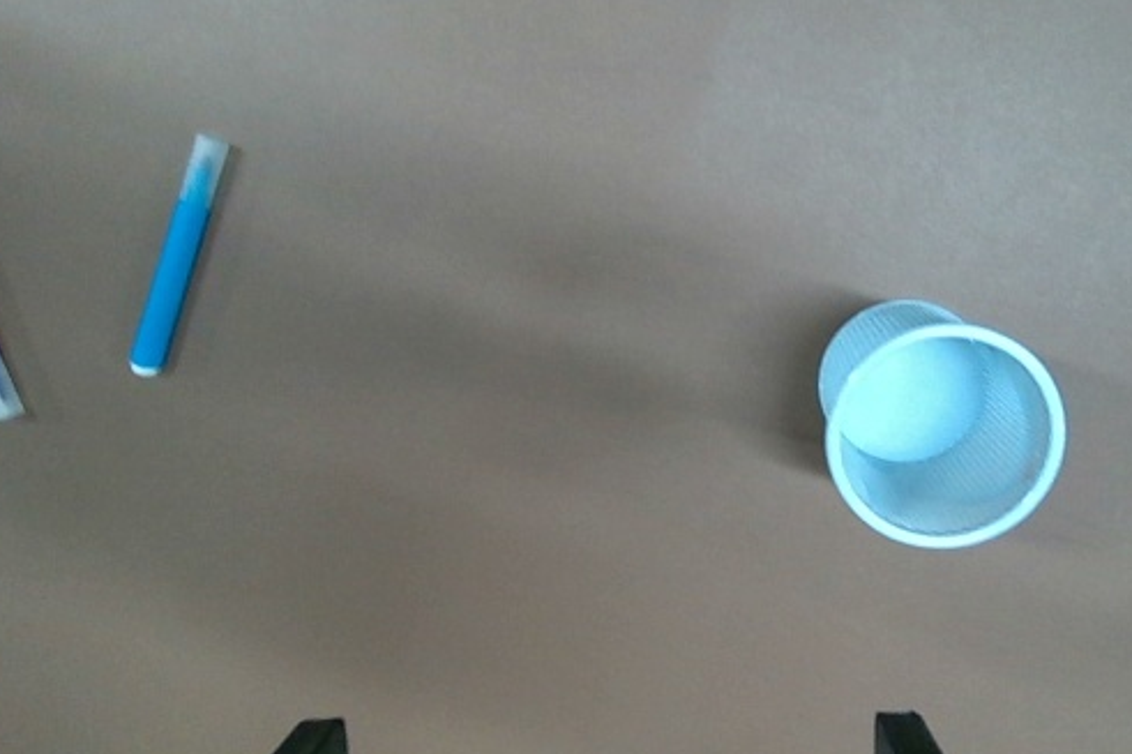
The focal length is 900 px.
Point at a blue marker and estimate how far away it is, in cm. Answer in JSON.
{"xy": [201, 176], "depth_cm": 44.4}
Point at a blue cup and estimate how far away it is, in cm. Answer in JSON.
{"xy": [946, 418], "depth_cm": 43.2}
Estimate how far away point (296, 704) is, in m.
0.520
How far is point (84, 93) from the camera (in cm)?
44.8
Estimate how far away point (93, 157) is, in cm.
45.6
